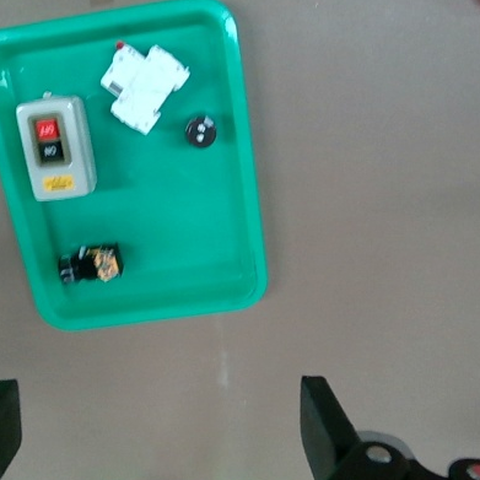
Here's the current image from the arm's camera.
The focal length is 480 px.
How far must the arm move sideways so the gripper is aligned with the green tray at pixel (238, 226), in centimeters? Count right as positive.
+6.1

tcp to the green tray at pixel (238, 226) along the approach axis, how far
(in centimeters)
37.0

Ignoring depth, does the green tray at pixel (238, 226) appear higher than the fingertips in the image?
yes

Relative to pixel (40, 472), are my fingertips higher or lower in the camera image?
higher

